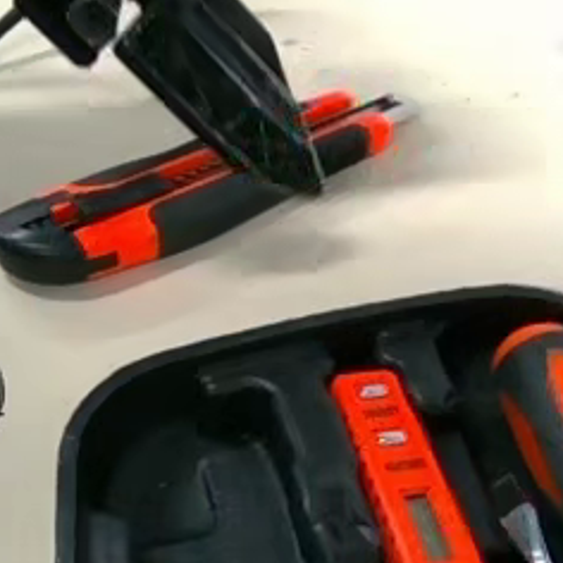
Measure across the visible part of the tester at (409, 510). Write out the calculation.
Real span ≈ 1.8 cm
Edges: (378, 522), (454, 494)
Span in pixels = sqrt((454 - 378)^2 + (522 - 494)^2) = 81 px
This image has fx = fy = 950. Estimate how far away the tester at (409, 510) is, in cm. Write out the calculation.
Depth = focal length * real span / span in pixels = 950 * 1.8 / 81 = 21.1 cm
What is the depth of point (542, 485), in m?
0.209
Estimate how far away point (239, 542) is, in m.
0.214
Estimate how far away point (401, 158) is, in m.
0.320
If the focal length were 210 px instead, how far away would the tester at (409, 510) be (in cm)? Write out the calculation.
Depth = focal length * real span / span in pixels = 210 * 1.8 / 81 = 4.7 cm
